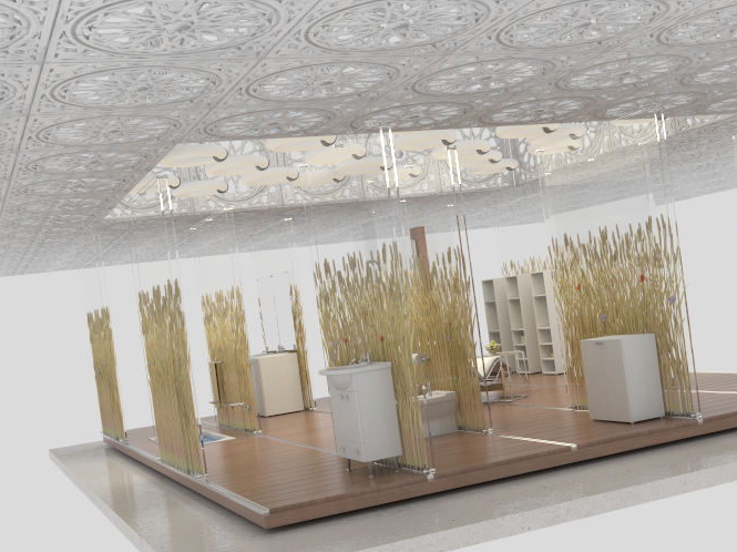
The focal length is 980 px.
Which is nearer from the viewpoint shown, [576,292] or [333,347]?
[333,347]

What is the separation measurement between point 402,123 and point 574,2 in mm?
3084

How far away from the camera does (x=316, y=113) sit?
762 cm

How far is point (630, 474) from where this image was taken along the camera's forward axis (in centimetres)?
694

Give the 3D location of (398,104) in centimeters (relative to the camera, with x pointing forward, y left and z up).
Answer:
(770, -23, 133)

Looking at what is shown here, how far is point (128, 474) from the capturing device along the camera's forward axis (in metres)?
10.4

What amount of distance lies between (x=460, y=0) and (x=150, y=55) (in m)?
1.73

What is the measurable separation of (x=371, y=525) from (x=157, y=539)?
5.24 ft

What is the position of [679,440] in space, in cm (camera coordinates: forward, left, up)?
(808, -259, -137)

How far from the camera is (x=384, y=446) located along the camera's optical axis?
24.0 ft

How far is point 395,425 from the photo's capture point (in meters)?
7.37

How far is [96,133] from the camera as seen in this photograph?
24.0ft

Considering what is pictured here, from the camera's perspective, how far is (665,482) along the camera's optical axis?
6.66 meters

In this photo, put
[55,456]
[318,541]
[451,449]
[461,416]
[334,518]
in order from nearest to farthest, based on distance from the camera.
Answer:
1. [318,541]
2. [334,518]
3. [451,449]
4. [461,416]
5. [55,456]

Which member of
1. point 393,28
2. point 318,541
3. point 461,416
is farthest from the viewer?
point 461,416

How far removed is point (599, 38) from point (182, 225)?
880cm

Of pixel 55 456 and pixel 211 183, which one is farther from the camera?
pixel 55 456

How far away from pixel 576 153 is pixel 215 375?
539 centimetres

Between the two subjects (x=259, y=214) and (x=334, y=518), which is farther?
(x=259, y=214)

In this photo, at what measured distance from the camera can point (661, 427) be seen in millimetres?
7874

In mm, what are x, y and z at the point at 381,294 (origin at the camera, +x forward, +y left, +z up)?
(7396, -100, -139)

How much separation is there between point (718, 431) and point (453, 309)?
253cm

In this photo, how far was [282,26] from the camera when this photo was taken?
5.28m
